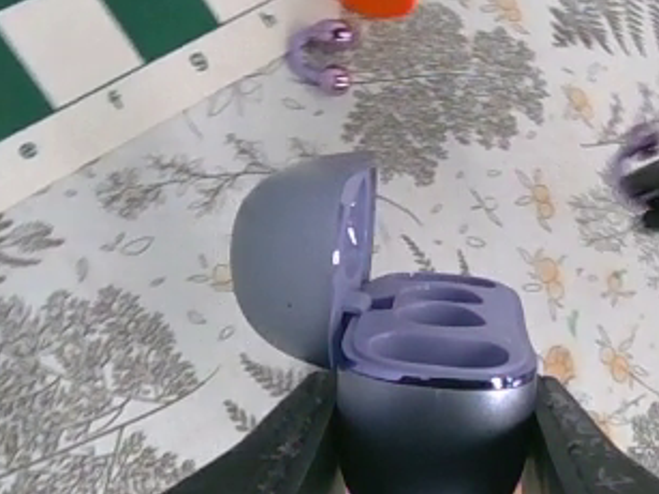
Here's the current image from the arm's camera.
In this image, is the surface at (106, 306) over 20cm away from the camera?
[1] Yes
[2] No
[1] Yes
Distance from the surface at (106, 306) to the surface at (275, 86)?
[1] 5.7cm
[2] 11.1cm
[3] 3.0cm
[2] 11.1cm
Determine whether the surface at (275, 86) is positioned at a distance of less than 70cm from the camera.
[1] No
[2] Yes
[2] Yes
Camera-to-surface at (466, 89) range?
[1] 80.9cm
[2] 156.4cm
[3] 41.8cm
[3] 41.8cm
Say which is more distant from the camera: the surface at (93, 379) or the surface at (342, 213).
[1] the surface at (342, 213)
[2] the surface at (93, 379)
[2] the surface at (93, 379)
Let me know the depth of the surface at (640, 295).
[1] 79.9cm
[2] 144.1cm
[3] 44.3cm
[3] 44.3cm
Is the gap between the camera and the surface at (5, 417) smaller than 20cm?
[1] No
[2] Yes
[1] No
